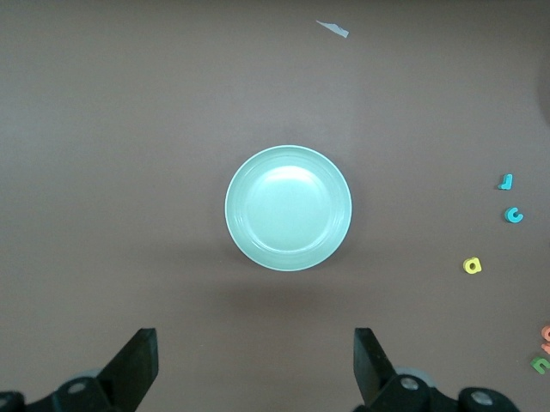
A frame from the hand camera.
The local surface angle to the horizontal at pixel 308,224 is 2°.
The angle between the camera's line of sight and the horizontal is 86°.
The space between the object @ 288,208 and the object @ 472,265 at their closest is 8.1 inches.
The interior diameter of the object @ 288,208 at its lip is 7.3 inches.
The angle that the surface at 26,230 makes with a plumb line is 90°.
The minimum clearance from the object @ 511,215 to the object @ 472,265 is 3.1 inches.
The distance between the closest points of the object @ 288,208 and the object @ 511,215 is 10.0 inches.
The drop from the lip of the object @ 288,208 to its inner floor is 0.7 inches.
